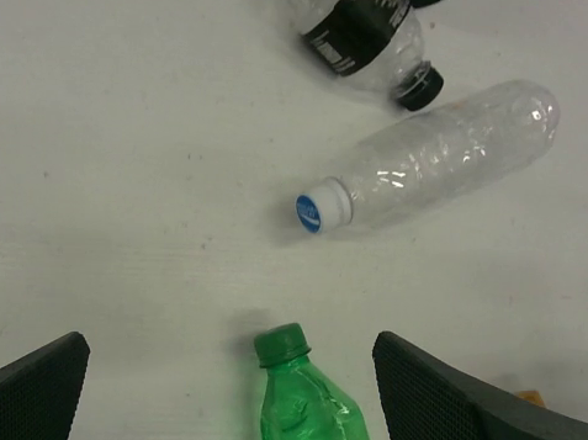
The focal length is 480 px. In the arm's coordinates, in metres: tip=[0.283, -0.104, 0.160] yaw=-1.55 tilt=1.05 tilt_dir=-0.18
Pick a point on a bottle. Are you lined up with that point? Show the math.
Bottle: pixel (314, 436)
Going straight down, the gripper lands at: (154, 368)
Offset right in the image ≈ 0.084 m
Offset up in the image ≈ -0.039 m
Image right, in the arm's axes = (cos(yaw), sin(yaw)) = (cos(-1.55), sin(-1.55)) = (0.021, -1.000)
Image up, in the arm's axes = (-sin(yaw), cos(yaw)) = (1.000, 0.021)
Move = offset right · image right + offset up · image up = 0.084 · (0.021, -1.000) + (-0.039) · (1.000, 0.021) = (-0.037, -0.085) m
Goal = tip + move = (0.283, -0.104) + (-0.037, -0.085) = (0.246, -0.189) m
Distance to move = √((-0.037)² + (-0.085)²) = 0.093 m
Lined up (within 0.02 m)? 0.093 ≥ 0.02, so no
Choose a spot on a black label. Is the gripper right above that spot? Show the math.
Black label: pixel (364, 20)
Going straight down, the gripper lands at: (154, 368)
Offset right in the image ≈ 0.113 m
Offset up in the image ≈ 0.214 m
Image right, in the arm's axes = (cos(yaw), sin(yaw)) = (cos(-1.55), sin(-1.55)) = (0.021, -1.000)
Image up, in the arm's axes = (-sin(yaw), cos(yaw)) = (1.000, 0.021)
Move = offset right · image right + offset up · image up = 0.113 · (0.021, -1.000) + 0.214 · (1.000, 0.021) = (0.216, -0.109) m
Goal = tip + move = (0.283, -0.104) + (0.216, -0.109) = (0.499, -0.213) m
Distance to move = √(0.216² + (-0.109)²) = 0.242 m
Lined up (within 0.02 m)? 0.242 ≥ 0.02, so no
